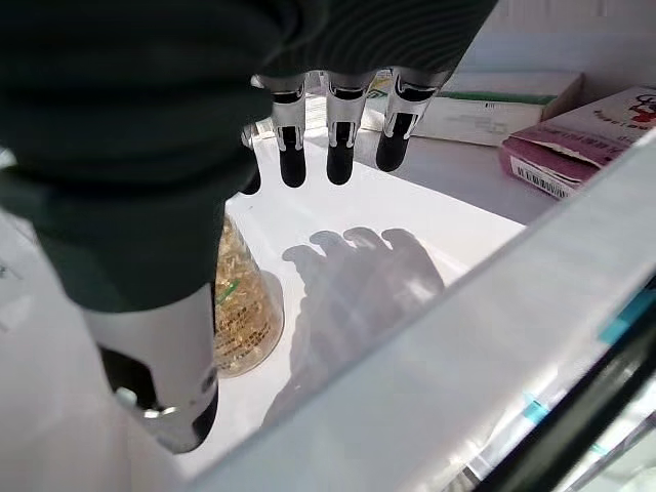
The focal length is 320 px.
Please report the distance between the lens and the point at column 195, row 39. 4.1 centimetres
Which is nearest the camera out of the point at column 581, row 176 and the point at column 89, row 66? the point at column 89, row 66
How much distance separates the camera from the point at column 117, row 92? 3.9 centimetres
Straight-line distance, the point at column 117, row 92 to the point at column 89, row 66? 0.4 centimetres
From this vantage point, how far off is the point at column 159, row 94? 4.1 centimetres
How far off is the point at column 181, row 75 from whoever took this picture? 4.2 centimetres
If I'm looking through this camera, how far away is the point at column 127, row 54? 3.7 centimetres
